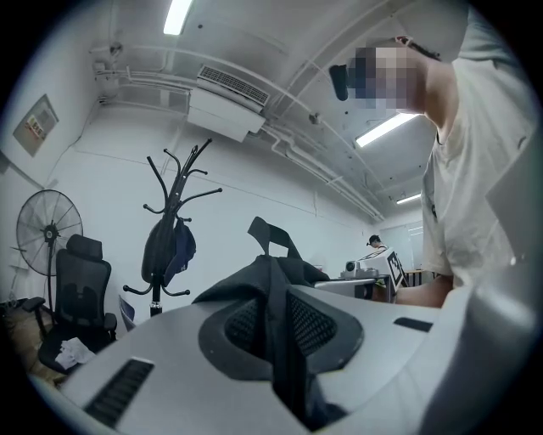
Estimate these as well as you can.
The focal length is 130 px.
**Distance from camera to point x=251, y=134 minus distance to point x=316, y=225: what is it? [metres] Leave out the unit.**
-0.79

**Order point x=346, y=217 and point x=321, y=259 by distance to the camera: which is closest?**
point x=321, y=259

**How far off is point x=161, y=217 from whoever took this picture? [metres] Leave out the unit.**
1.15

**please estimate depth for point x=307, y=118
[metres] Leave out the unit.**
2.01

